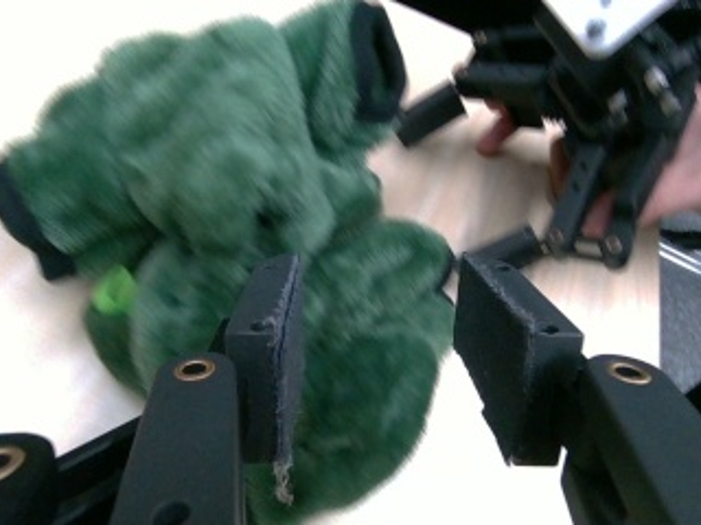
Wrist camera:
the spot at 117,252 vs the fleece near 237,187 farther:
The spot at 117,252
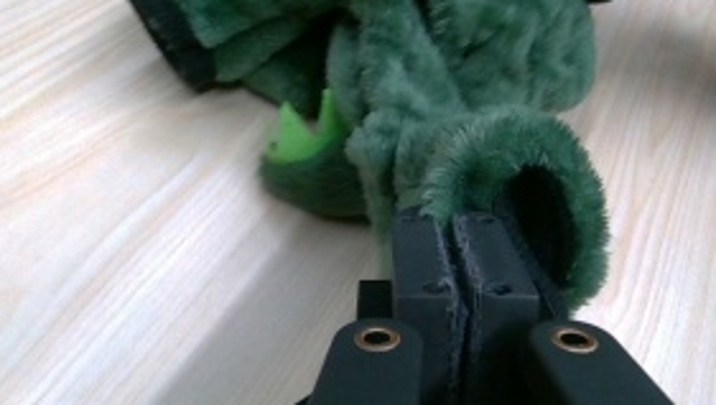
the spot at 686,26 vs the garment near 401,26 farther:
The spot at 686,26
